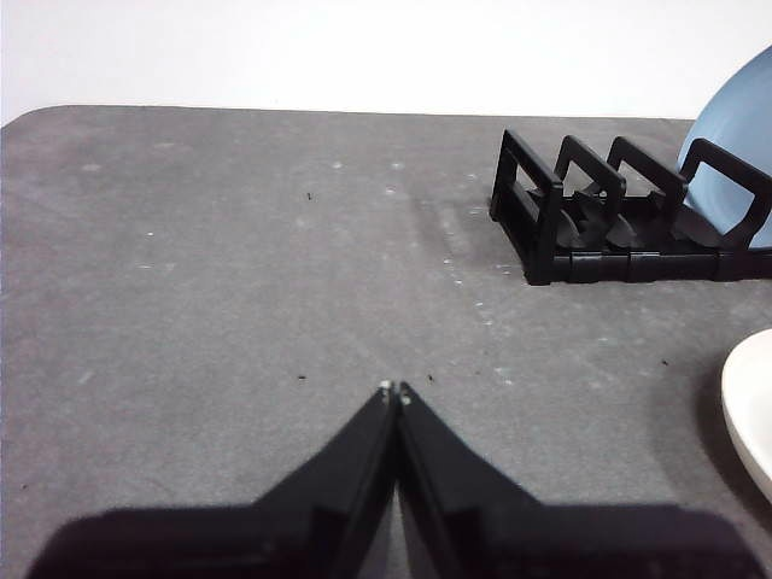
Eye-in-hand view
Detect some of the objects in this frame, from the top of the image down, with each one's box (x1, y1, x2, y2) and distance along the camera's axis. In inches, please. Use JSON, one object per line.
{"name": "white plate", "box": [678, 46, 772, 247], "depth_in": 19.2}
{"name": "black dish rack", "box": [490, 130, 772, 285], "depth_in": 17.4}

